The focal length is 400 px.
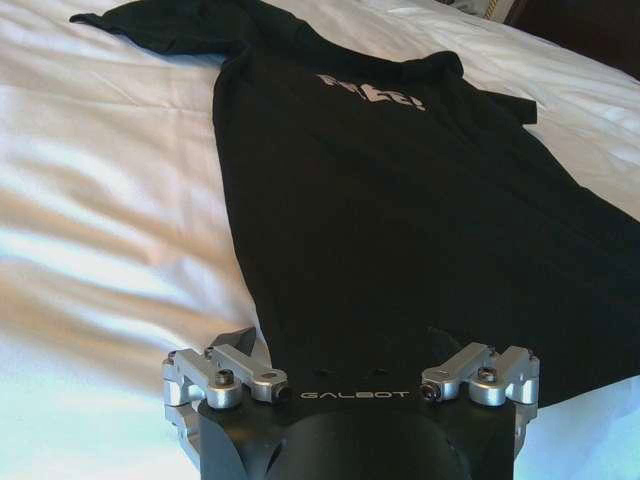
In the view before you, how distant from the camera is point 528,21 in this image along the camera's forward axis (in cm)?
203.4

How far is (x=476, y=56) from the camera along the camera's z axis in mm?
1030

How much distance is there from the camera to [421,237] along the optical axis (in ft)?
0.979

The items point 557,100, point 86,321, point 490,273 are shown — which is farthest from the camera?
point 557,100

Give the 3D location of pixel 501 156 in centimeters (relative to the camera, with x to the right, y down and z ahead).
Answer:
(22.0, -10.8, 48.0)

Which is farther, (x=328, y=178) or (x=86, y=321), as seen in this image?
(x=328, y=178)

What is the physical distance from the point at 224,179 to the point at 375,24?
0.924m

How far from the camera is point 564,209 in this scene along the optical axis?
42.7 cm

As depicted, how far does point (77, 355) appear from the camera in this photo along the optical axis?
0.540 ft

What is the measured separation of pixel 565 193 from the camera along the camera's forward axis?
1.443 ft

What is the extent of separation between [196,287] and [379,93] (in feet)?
1.433

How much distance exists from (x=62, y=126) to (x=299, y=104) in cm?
22.2

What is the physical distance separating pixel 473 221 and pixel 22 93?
1.183 feet

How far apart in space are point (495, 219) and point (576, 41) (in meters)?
2.009

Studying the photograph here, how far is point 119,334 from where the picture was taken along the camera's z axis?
0.581 ft

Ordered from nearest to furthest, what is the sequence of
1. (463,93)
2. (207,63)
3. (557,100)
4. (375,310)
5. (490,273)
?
(375,310), (490,273), (207,63), (463,93), (557,100)

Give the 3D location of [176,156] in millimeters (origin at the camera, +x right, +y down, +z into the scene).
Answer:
(-102, -62, 277)

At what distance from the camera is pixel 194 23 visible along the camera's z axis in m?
0.498

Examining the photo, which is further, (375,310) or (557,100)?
(557,100)

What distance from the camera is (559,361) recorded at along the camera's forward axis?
27.0cm

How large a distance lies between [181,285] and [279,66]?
384 mm

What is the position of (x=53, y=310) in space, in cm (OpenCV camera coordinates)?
(-11.9, 2.9, 17.4)

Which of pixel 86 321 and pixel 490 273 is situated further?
pixel 490 273
